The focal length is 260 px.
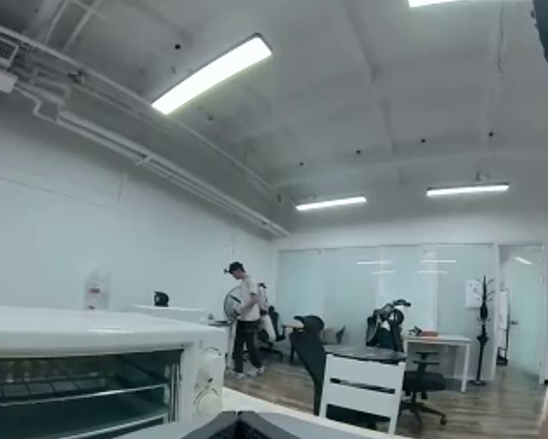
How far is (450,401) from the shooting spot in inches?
101.81

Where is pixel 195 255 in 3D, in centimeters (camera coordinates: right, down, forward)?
(-121.5, 54.1, 390.3)

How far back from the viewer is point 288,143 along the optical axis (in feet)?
14.186

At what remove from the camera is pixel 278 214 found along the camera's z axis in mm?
5786

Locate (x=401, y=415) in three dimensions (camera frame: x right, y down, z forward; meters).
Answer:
(1.475, 2.014, 2.238)

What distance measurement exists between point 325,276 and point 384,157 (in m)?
2.439

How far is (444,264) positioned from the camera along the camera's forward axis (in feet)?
14.103

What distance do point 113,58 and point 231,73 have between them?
1.589 meters

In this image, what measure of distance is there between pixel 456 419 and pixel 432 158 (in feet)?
11.773

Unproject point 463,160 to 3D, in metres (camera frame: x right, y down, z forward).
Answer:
(3.123, -1.084, 4.048)

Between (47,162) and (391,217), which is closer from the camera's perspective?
(47,162)

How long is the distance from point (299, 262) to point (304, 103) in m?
3.155

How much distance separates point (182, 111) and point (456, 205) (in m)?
4.876

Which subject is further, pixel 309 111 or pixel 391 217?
pixel 391 217

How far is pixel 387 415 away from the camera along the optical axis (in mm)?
888

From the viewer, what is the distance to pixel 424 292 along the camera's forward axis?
426.0 cm

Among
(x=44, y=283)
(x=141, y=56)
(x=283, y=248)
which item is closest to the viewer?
(x=44, y=283)

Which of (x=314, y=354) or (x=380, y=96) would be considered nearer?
(x=314, y=354)

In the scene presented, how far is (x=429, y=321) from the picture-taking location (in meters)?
4.014

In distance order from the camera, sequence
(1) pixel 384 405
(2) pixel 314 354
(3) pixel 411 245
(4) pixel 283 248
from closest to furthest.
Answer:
1. (1) pixel 384 405
2. (2) pixel 314 354
3. (3) pixel 411 245
4. (4) pixel 283 248

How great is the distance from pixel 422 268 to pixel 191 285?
3.985 m

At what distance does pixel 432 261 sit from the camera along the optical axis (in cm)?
441.8

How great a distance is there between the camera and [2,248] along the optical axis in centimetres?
173.1
